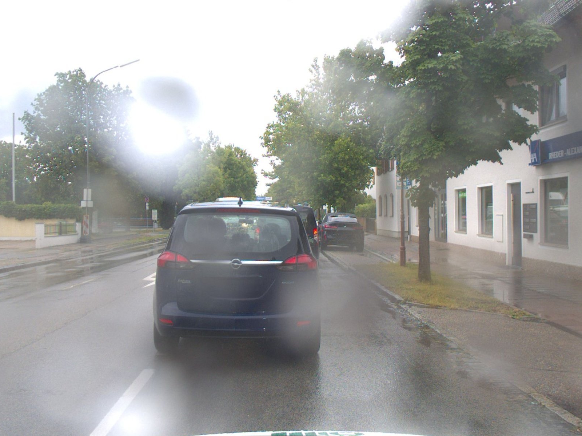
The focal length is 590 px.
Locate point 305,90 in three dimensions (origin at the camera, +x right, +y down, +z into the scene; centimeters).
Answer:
(102, -854, 4132)

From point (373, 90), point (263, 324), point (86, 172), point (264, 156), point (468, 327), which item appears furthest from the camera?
point (264, 156)

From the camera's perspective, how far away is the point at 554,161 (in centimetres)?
1455

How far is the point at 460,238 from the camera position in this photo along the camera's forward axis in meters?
23.1

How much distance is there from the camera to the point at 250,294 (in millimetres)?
5691

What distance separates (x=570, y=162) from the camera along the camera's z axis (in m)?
13.8

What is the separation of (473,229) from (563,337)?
47.5 feet

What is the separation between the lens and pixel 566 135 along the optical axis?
1355 cm

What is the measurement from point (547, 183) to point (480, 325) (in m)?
8.66

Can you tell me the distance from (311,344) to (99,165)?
35.5 m

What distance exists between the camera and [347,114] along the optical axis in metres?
37.9

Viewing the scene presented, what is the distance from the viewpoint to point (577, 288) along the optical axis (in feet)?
38.9

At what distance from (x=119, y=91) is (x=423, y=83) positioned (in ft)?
111

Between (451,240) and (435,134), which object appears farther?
(451,240)

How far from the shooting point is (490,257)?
1942 centimetres

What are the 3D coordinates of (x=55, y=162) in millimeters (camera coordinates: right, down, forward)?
(-15579, -3493, 38708)

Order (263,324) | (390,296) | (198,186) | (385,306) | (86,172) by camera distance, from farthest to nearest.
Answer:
(198,186) → (86,172) → (390,296) → (385,306) → (263,324)

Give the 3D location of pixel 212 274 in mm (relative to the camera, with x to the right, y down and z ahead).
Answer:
(-766, 523, 5698)

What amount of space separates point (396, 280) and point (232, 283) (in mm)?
7768

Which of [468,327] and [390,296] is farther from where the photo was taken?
[390,296]

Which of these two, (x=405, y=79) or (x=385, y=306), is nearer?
(x=385, y=306)

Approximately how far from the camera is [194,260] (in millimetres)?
5717

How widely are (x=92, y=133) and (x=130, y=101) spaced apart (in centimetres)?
379
